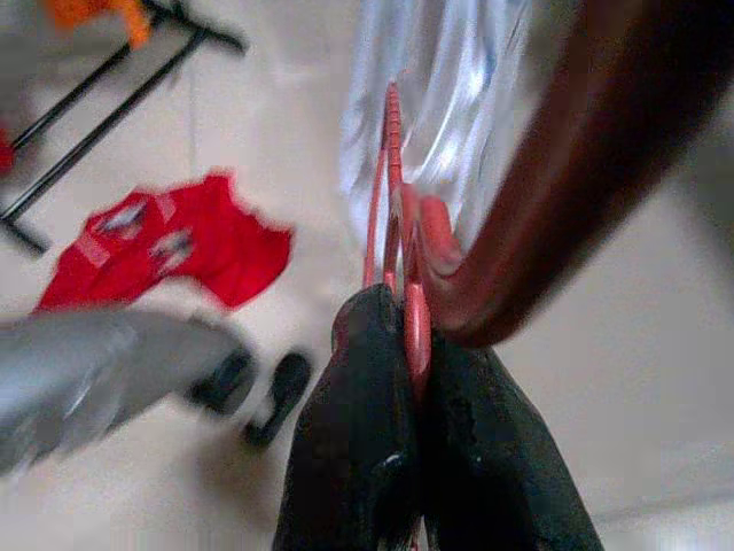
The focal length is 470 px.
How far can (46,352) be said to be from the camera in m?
0.288

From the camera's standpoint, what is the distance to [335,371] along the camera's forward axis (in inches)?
2.63

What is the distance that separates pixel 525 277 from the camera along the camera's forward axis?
0.062 m

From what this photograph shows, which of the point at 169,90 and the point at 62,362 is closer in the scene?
the point at 62,362

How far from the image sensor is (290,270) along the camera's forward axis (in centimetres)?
86.2

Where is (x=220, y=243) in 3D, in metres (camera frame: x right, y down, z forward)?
(-0.277, -0.051, 0.894)

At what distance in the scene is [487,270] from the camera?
6.5 centimetres

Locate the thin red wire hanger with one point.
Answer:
(396,218)

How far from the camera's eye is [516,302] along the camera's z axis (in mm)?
63

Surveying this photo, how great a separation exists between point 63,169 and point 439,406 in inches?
47.47

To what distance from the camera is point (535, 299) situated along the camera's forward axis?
6.4 cm

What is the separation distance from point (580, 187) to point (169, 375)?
1.319 ft

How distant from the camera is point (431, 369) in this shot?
6.7cm

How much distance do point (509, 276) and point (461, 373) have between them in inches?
0.59

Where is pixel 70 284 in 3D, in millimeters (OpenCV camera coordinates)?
(-576, 26, 909)

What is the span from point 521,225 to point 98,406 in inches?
13.40

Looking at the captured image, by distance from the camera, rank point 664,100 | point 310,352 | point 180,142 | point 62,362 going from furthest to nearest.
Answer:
point 180,142 → point 310,352 → point 62,362 → point 664,100

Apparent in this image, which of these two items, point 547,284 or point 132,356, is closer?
point 547,284
